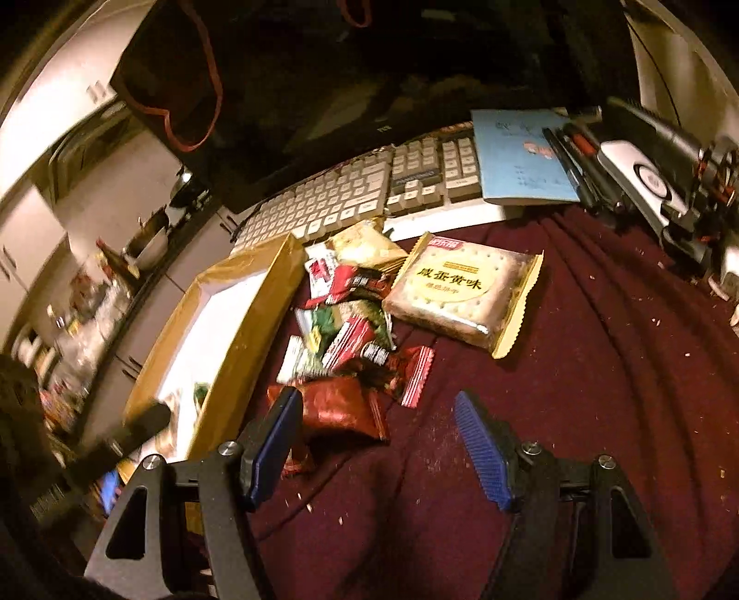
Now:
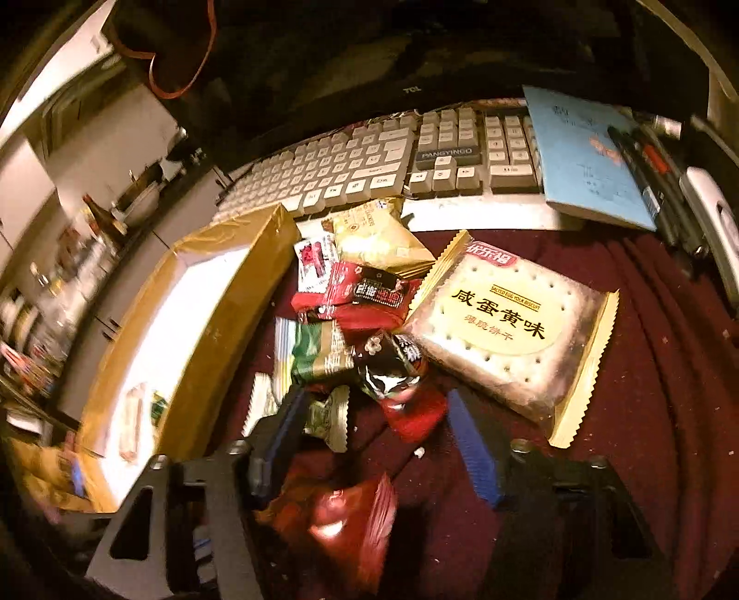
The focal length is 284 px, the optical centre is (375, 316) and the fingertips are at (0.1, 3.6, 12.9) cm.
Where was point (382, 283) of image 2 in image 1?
[371, 276]
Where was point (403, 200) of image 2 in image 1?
[384, 218]
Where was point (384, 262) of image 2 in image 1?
[372, 262]
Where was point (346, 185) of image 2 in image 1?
[340, 213]
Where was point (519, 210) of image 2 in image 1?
[471, 211]
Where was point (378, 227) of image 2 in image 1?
[365, 238]
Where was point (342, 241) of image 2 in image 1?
[340, 251]
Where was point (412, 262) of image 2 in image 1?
[392, 259]
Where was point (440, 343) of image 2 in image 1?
[410, 303]
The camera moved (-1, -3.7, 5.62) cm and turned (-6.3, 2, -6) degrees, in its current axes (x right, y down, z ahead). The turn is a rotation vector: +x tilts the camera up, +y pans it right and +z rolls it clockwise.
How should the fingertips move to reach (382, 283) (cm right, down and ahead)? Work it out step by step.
Match in image 1: (371, 276)
Lens distortion: small
Without the rotation = (371, 276) rotated by (6.3, -2, 6) degrees = (367, 243)
Disparity in y = 243 − 283 = -40 px
Pixels from centre = 243 − 316 = -73 px
Depth = (focal length × move down − pixels from centre × move ahead) ÷ disparity = (284 × (-3.7) − (-73) × 5.62) ÷ (-40) = (-1050.8 − (-410.26)) ÷ (-40) = -640.54 ÷ (-40) = 16.0 cm
Right of the camera = (x − centre x) × depth ÷ focal length = (382 − 375) × 16.0 ÷ 284 = 0.4 cm
Down from the camera = (y − centre y) × depth ÷ focal length = (283 − 316) × 16.0 ÷ 284 = -1.9 cm
From the fingertips = (right, down, depth) − fingertips = (0.4, -1.9, 16.0) − (0.1, 3.6, 12.9) = (0.3, -5.5, 3.1) cm
Is that point where the fingertips would close? no
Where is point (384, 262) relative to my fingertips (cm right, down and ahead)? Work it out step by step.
Match in image 1: (372, 262)
Lens distortion: small
Without the rotation = (372, 262) rotated by (6.3, -2, 6) degrees = (369, 228)
Disparity in y = 228 − 262 = -34 px
Pixels from centre = 228 − 316 = -88 px
Depth = (focal length × move down − pixels from centre × move ahead) ÷ disparity = (284 × (-3.7) − (-88) × 5.62) ÷ (-34) = (-1050.8 − (-494.56)) ÷ (-34) = -556.24 ÷ (-34) = 16.4 cm
Right of the camera = (x − centre x) × depth ÷ focal length = (384 − 375) × 16.4 ÷ 284 = 0.5 cm
Down from the camera = (y − centre y) × depth ÷ focal length = (262 − 316) × 16.4 ÷ 284 = -3.1 cm
From the fingertips = (right, down, depth) − fingertips = (0.5, -3.1, 16.4) − (0.1, 3.6, 12.9) = (0.4, -6.7, 3.5) cm
Is that point where the fingertips would close? no
